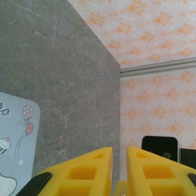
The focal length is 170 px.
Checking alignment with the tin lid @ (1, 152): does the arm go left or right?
Left.

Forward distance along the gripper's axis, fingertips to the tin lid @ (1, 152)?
0.055 metres.

